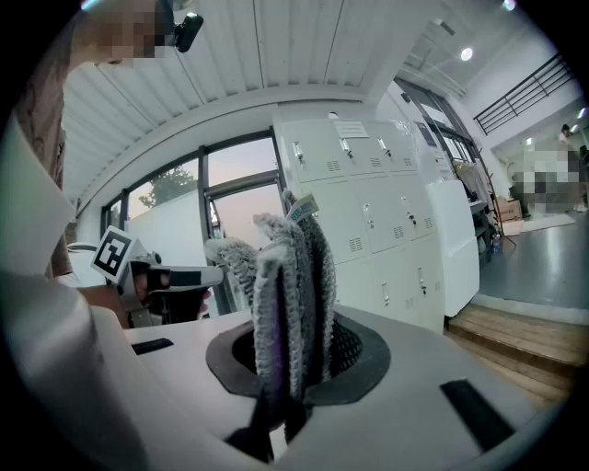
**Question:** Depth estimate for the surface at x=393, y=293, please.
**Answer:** The z-distance from the camera to the surface at x=393, y=293 is 64 centimeters.

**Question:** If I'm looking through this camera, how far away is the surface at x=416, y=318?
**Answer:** Relative to the camera, the surface at x=416, y=318 sits at a depth of 63 centimeters.

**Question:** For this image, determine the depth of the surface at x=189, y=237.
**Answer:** The distance from the camera to the surface at x=189, y=237 is 136 centimeters.

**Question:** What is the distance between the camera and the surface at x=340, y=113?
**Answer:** By my estimate, the surface at x=340, y=113 is 127 centimeters from the camera.

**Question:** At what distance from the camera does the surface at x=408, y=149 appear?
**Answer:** The surface at x=408, y=149 has a depth from the camera of 75 centimeters.

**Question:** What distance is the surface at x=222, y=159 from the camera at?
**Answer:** By my estimate, the surface at x=222, y=159 is 147 centimeters from the camera.

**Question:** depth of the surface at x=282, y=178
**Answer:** The surface at x=282, y=178 sits 136 centimeters from the camera.

